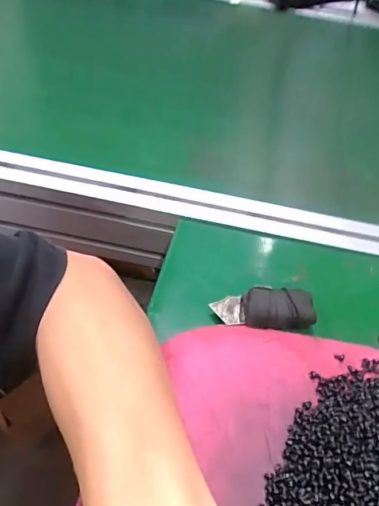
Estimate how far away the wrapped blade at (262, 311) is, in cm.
28.3
